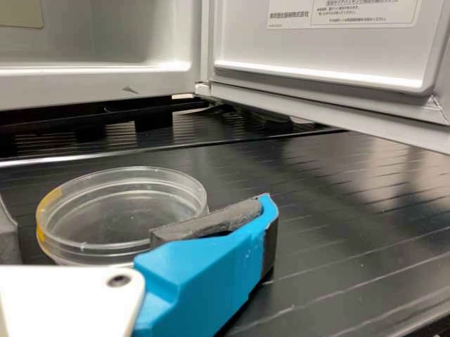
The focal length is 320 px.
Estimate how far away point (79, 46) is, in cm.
58.6
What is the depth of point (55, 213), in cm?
18.0
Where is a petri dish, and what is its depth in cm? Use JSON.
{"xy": [94, 220], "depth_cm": 19.0}
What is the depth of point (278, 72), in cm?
32.0
